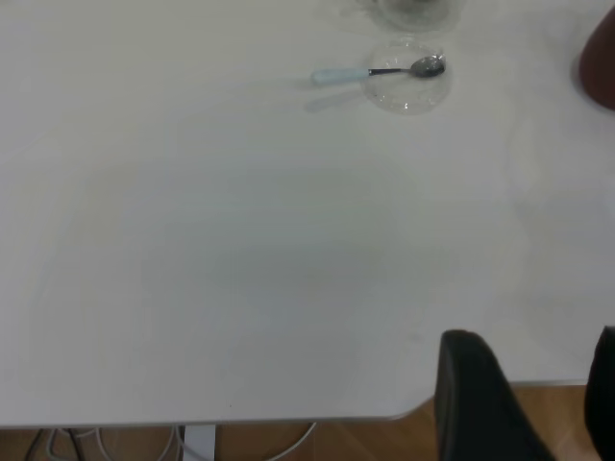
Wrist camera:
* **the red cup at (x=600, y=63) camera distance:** 54.8 cm.
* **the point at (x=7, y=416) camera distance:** 44.7 cm.
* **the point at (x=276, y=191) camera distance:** 52.7 cm.
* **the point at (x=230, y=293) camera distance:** 48.6 cm.
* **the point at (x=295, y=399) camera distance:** 45.2 cm.
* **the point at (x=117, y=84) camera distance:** 57.5 cm.
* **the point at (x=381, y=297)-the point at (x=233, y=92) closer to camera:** The point at (x=381, y=297).
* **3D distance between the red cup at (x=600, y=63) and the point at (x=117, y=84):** 45.5 cm.
